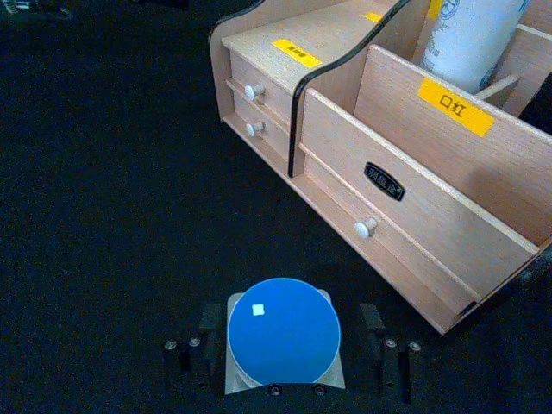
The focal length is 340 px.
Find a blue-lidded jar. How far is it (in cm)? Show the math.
Pixel: (285, 332)
Edges: (227, 333), (340, 328)
Size in pixels = sqrt((340 - 227)^2 + (333 - 328)^2) = 113 px
True size: about 5.3 cm
Depth = focal length * true size / size in pixels = 340 * 5.3 / 113 = 15.9 cm
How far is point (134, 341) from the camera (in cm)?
21.3
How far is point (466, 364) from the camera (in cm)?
20.7
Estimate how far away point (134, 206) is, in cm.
28.0
